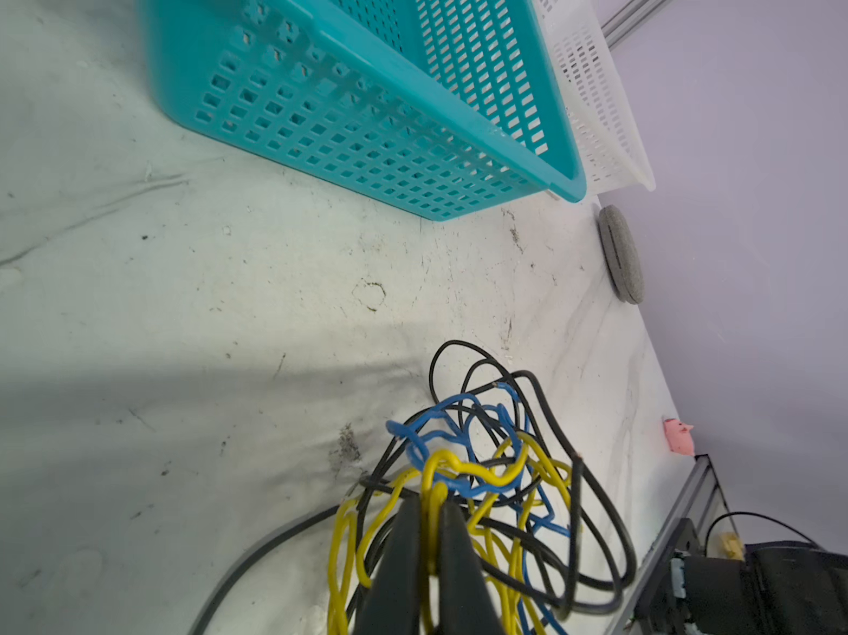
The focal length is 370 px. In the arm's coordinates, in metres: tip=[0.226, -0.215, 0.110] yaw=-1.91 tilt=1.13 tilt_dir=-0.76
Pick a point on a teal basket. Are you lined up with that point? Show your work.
Teal basket: pixel (305, 104)
Spot straight below the gripper: (283, 534)
Error right in the picture: about -0.047 m, after correcting for the viewing angle (in raw pixels, the point is right of the landing spot)
Error up in the picture: about 0.153 m
Picture right, in the arm's axes = (cos(yaw), sin(yaw)) = (cos(-1.91), sin(-1.91)) = (-0.333, -0.943)
Picture up, in the arm's axes = (-sin(yaw), cos(yaw)) = (0.943, -0.333)
Move = error right * picture right + error up * picture up = -0.047 * (-0.333, -0.943) + 0.153 * (0.943, -0.333) = (0.160, -0.007) m
Target = tip + move = (0.226, -0.215) + (0.160, -0.007) = (0.386, -0.222) m
Length of the move = sqrt(0.160^2 + (-0.007)^2) = 0.160 m
Lined up (within 0.02 m)? 0.160 >= 0.02, so no
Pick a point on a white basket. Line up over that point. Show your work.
White basket: pixel (608, 141)
Spot straight below the gripper: (283, 534)
Error right in the picture: about 0.212 m
Error up in the picture: about 0.310 m
Picture right, in the arm's axes = (cos(yaw), sin(yaw)) = (cos(-1.91), sin(-1.91)) = (-0.333, -0.943)
Picture up, in the arm's axes = (-sin(yaw), cos(yaw)) = (0.943, -0.333)
Move = error right * picture right + error up * picture up = 0.212 * (-0.333, -0.943) + 0.310 * (0.943, -0.333) = (0.222, -0.303) m
Target = tip + move = (0.226, -0.215) + (0.222, -0.303) = (0.448, -0.518) m
Length of the move = sqrt(0.222^2 + (-0.303)^2) = 0.376 m
Already lined up (within 0.02 m)? 0.376 >= 0.02, so no
